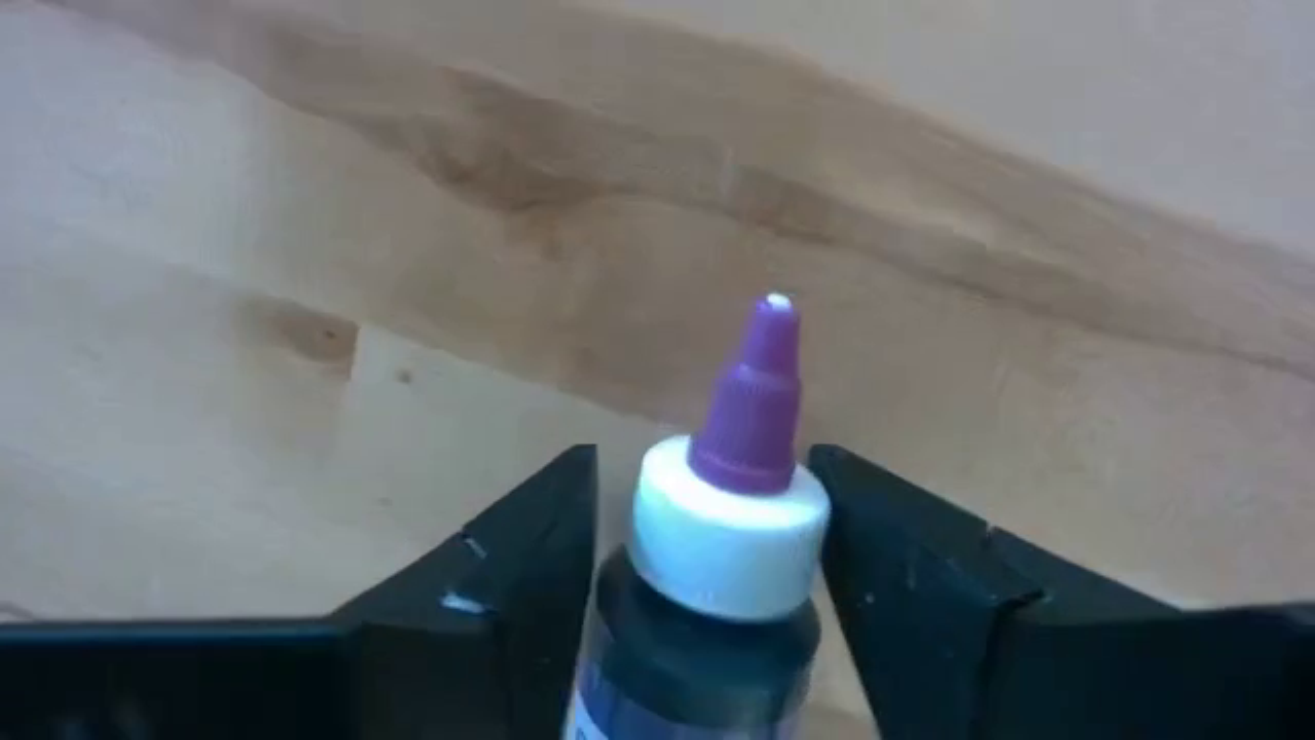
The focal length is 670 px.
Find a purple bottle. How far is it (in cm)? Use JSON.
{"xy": [701, 640], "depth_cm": 8.6}
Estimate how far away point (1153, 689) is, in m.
0.042
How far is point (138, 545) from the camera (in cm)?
12.9
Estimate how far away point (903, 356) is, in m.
0.105
